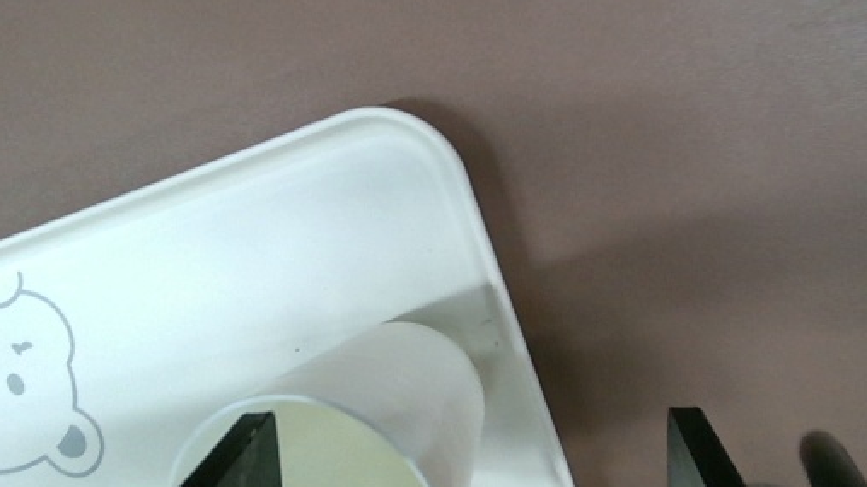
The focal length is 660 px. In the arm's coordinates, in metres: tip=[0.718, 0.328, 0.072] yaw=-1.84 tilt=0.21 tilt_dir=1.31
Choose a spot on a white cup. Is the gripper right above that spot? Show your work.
White cup: at (378, 416)
Spot straight below the gripper: (523, 327)
Gap right in the image ~ -0.022 m
Gap up in the image ~ 0.003 m
Image right, in the arm's axes = (cos(yaw), sin(yaw)) = (cos(-1.84), sin(-1.84)) = (-0.266, -0.964)
Image up, in the arm's axes = (-sin(yaw), cos(yaw)) = (0.964, -0.266)
Move = gap right * image right + gap up * image up = -0.022 * (-0.266, -0.964) + 0.003 * (0.964, -0.266) = (0.009, 0.020) m
Goal = tip + move = (0.718, 0.328) + (0.009, 0.020) = (0.727, 0.348) m
Distance to move = sqrt(0.009**2 + 0.020**2) = 0.022 m
Lined up (within 0.02 m)? 0.022 >= 0.02, so no
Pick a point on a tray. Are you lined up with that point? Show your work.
Tray: at (142, 311)
Spot straight below the gripper: (523, 327)
Gap right in the image ~ -0.154 m
Gap up in the image ~ -0.002 m
Image right, in the arm's axes = (cos(yaw), sin(yaw)) = (cos(-1.84), sin(-1.84)) = (-0.266, -0.964)
Image up, in the arm's axes = (-sin(yaw), cos(yaw)) = (0.964, -0.266)
Move = gap right * image right + gap up * image up = -0.154 * (-0.266, -0.964) + (-0.002) * (0.964, -0.266) = (0.039, 0.149) m
Goal = tip + move = (0.718, 0.328) + (0.039, 0.149) = (0.757, 0.477) m
Distance to move = sqrt(0.039**2 + 0.149**2) = 0.154 m
Lined up (within 0.02 m)? 0.154 >= 0.02, so no
